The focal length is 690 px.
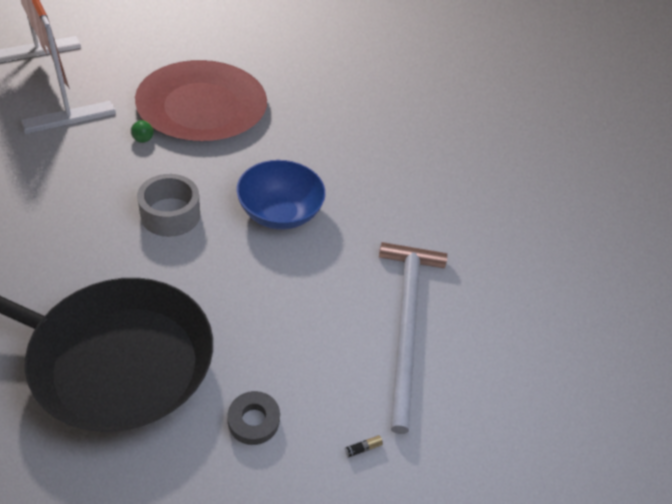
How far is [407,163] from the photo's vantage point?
129.2 centimetres

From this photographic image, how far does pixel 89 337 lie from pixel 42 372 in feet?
0.270

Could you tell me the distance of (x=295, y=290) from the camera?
107.1cm

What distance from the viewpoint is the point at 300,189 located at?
119.3cm

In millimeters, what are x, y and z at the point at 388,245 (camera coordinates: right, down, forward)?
(86, -11, 1117)

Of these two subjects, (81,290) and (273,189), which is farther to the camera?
(273,189)

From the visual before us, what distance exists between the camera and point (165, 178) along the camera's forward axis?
3.712 feet

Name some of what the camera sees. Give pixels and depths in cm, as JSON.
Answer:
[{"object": "bowl", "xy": [280, 193], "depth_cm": 119.7}, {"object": "plate", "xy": [201, 100], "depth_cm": 133.9}, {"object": "pan", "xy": [107, 349], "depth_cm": 96.5}]

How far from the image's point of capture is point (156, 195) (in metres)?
1.149

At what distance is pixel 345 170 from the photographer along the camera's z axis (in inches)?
49.63

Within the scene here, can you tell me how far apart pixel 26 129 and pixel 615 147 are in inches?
44.59

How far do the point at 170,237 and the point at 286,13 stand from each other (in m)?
0.721

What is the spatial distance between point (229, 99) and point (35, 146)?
0.363 metres

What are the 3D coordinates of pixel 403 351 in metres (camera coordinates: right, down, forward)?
(0.098, 0.144, 0.989)

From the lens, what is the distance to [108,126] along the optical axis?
1268 mm

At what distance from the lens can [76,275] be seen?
1046 millimetres

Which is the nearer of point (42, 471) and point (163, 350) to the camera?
point (42, 471)

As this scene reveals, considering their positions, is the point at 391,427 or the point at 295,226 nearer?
the point at 391,427
